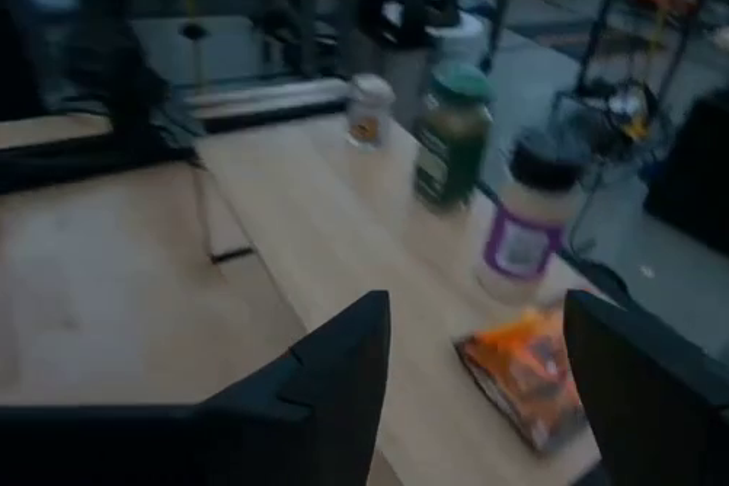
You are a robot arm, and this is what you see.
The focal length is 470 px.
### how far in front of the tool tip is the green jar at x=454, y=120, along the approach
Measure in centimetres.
roughly 25.5 centimetres

